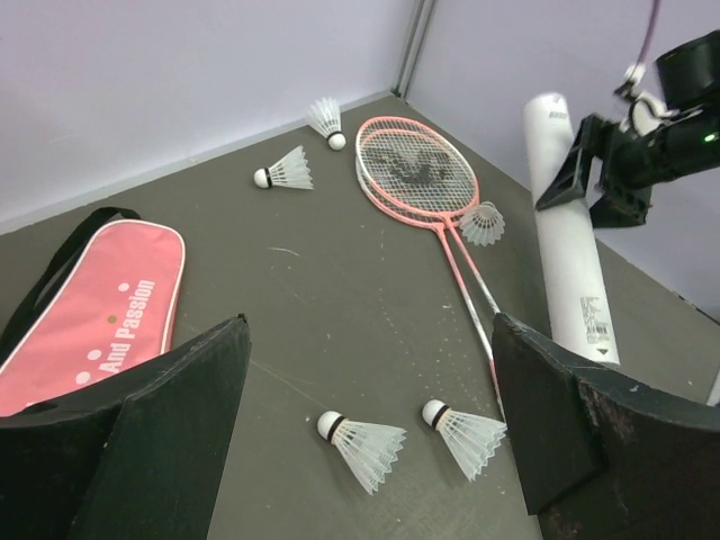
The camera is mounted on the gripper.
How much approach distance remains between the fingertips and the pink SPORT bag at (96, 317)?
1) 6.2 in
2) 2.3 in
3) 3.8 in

1

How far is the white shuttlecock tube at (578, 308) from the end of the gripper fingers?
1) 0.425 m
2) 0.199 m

1

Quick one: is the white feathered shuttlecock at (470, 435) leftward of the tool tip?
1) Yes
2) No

2

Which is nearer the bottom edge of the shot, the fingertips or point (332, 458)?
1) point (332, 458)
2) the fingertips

1

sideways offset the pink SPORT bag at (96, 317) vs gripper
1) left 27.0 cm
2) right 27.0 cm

1

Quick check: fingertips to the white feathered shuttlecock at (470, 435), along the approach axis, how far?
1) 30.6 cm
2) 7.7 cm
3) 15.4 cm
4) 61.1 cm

2

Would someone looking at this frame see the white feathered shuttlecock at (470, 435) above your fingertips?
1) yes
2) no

2

